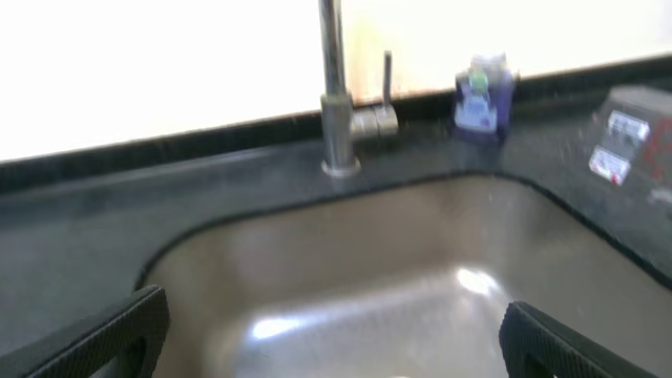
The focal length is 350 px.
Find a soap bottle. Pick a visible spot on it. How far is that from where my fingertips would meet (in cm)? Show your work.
Where the fingertips would meet: at (335, 314), depth ≈ 9.7 cm
Soap bottle: at (486, 83), depth ≈ 47.5 cm
Ahead = object depth - fingertip depth = 47.5 - 9.7 = 37.8 cm
Right of the fingertips ≈ 21.1 cm
Down from the fingertips ≈ -18.6 cm
Distance = √(ahead² + right² + down²) = √(37.8² + 21.1² + (-18.6)²) = 47.1 cm
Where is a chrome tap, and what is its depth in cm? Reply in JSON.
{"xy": [349, 125], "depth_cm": 41.0}
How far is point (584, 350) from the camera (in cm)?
7.1
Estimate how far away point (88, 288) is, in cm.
30.1
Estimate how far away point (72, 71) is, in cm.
40.9
